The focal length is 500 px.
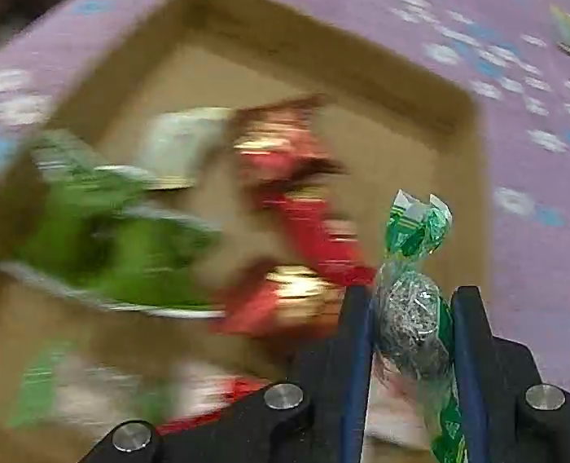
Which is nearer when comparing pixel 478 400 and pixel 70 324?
pixel 478 400

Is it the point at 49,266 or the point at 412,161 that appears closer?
the point at 49,266

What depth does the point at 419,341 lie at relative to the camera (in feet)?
0.335

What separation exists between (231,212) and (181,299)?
6.9 cm

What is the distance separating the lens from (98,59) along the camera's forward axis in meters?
0.221

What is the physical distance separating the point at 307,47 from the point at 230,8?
0.184 feet

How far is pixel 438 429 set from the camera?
11.0cm

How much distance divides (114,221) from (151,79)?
119mm

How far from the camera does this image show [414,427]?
19.3 centimetres

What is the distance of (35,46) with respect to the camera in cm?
25.7

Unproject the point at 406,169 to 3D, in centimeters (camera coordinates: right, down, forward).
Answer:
(7.2, -3.6, 29.0)

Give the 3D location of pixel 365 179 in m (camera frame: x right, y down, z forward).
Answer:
(0.044, -0.029, 0.274)

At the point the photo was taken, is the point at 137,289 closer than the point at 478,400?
No

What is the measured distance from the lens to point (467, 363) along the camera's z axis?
0.287ft

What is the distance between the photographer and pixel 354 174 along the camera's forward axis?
274 mm

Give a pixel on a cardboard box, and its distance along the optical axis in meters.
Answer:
(327, 49), 0.297 meters

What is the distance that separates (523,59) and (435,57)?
0.126 metres

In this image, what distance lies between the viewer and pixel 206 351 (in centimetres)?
19.7
